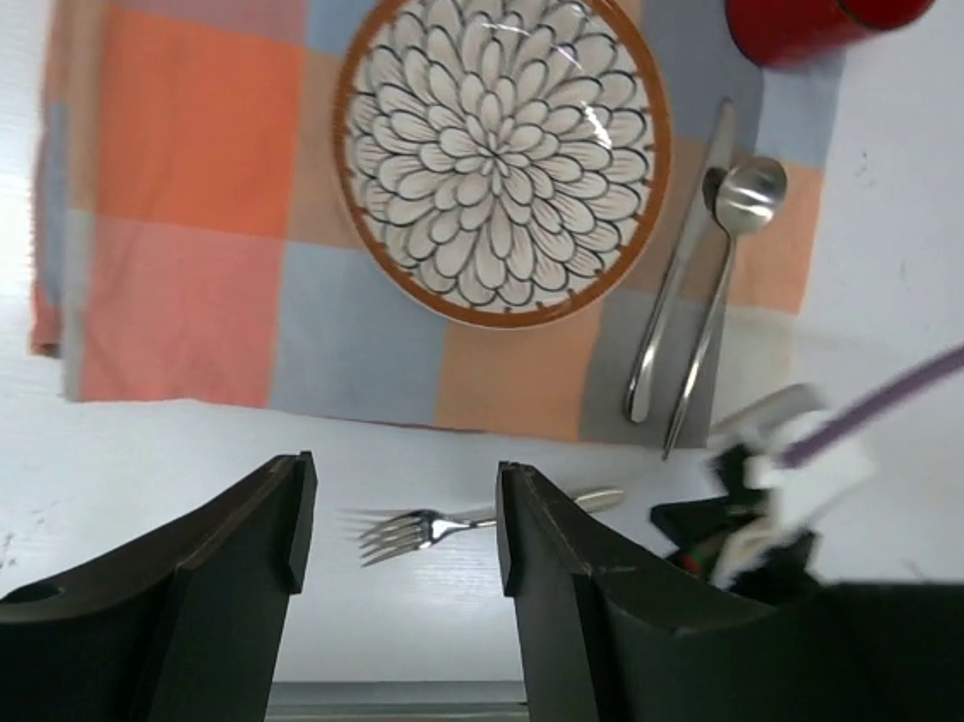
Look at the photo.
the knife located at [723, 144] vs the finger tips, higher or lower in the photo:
higher
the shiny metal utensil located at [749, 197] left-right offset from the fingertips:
right 22.0 cm
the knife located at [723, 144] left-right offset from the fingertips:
right 20.0 cm
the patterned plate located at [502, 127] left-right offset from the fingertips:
right 4.8 cm
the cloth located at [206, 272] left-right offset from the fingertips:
left 11.9 cm
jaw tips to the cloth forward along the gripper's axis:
20.7 cm
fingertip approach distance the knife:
33.4 cm
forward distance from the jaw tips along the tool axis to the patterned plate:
30.0 cm
